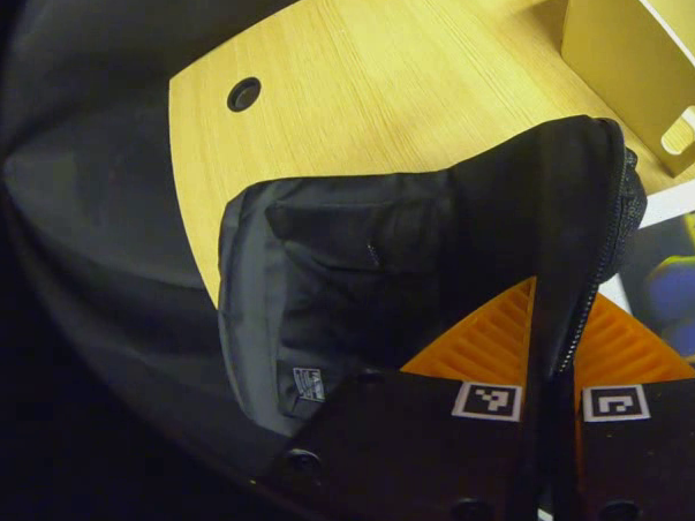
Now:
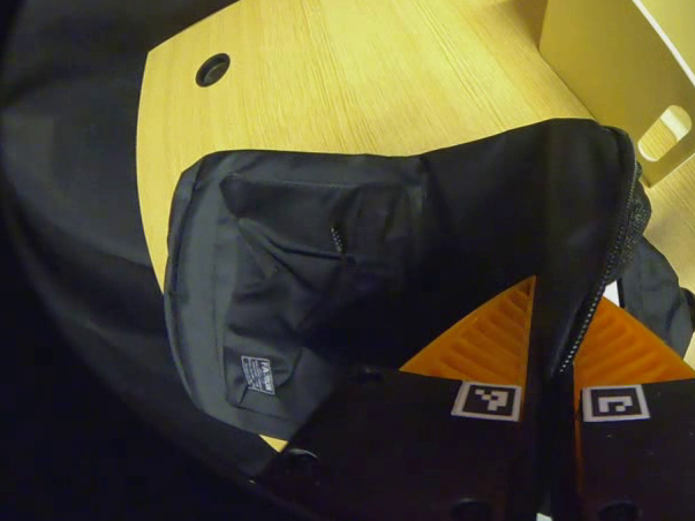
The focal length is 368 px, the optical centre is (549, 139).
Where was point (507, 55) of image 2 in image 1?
[533, 63]
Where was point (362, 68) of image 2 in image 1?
[396, 84]
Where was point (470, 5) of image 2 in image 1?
[491, 15]
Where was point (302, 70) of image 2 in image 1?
[336, 89]
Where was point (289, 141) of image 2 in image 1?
[334, 158]
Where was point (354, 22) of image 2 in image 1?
[380, 39]
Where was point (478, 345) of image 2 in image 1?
on the gripper
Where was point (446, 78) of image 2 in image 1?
[479, 89]
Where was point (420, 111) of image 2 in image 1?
[458, 122]
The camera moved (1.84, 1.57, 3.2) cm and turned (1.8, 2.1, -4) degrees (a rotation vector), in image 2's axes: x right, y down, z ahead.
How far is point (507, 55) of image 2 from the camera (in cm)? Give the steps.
Match in image 1: (533, 63)
Lens distortion: too large to triangulate
Estimated depth ≈ 40.4 cm
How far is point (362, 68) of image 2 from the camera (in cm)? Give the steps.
Match in image 1: (396, 84)
Lens distortion: too large to triangulate
Estimated depth ≈ 36.4 cm
